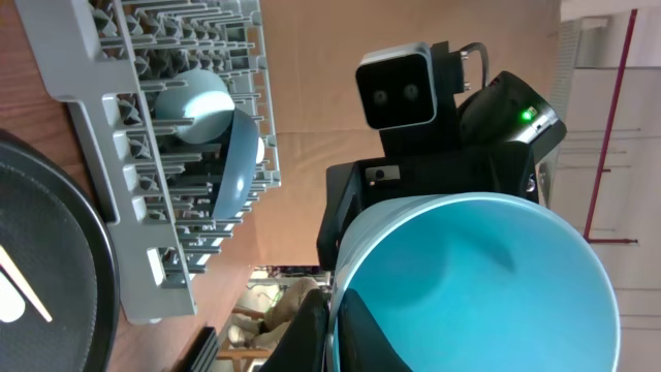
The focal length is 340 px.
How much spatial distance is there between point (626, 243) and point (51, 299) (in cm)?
409.6

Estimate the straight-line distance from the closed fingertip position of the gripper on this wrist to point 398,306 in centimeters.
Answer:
5.4

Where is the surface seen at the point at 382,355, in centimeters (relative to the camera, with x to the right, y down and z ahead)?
(0.9, 3.0, 5.9)

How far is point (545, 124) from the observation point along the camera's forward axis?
0.24m

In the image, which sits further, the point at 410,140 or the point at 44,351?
the point at 44,351

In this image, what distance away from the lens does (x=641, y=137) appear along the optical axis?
9.130 ft

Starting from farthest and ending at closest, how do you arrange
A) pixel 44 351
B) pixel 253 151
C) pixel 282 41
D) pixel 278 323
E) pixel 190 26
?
1. pixel 278 323
2. pixel 282 41
3. pixel 190 26
4. pixel 253 151
5. pixel 44 351

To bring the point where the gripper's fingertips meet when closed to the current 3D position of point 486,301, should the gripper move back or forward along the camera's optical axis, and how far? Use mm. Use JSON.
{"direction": "forward", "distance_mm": 37}

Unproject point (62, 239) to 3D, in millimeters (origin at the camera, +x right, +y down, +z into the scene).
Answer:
(-297, 58, 364)

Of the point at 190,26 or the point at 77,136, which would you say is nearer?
the point at 77,136

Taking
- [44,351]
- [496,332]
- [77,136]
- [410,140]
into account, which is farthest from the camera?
[77,136]

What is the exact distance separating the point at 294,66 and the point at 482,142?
2.171 feet

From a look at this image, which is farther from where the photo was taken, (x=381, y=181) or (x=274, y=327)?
(x=274, y=327)

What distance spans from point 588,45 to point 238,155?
3.23 meters

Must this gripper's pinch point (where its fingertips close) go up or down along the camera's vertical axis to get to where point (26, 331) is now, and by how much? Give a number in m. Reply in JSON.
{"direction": "down", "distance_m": 0.108}

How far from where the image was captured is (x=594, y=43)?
2.62 m

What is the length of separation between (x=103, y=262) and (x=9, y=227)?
11.1 cm

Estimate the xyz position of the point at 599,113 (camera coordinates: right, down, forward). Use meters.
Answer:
(2.234, -0.615, 2.784)

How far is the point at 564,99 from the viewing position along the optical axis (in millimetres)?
2809

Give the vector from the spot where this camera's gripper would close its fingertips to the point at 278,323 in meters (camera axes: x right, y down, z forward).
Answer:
(-0.354, 0.854, 2.067)

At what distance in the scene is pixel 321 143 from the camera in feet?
2.91

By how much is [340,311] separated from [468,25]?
0.84m

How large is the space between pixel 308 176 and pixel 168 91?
0.49 m

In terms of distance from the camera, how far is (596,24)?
257.5 cm

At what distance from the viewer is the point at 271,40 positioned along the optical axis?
31.71 inches

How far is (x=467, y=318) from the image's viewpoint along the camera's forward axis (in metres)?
0.13

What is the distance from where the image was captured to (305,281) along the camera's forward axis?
7.324 ft
